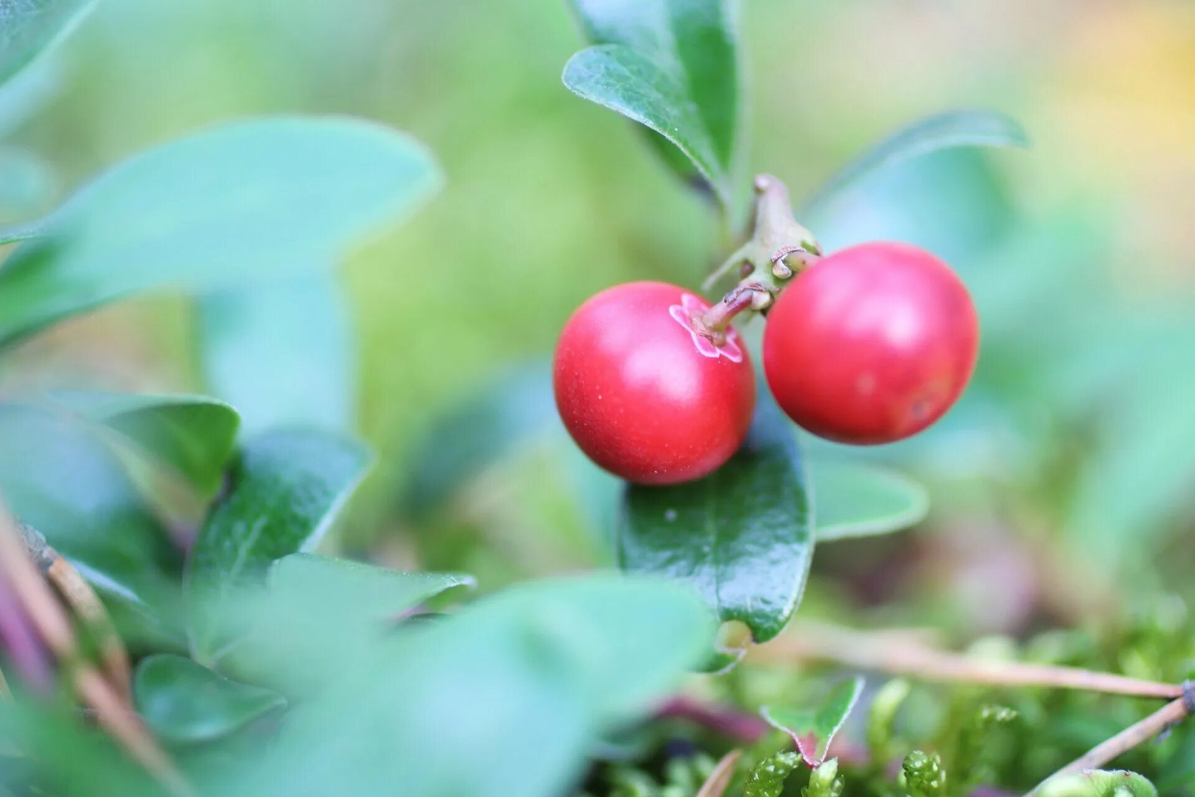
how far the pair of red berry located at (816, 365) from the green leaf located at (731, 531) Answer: Somewhere around 12 millimeters.
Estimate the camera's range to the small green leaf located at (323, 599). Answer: Close to 50 millimeters.
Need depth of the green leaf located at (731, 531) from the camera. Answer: Depth: 63 millimeters.
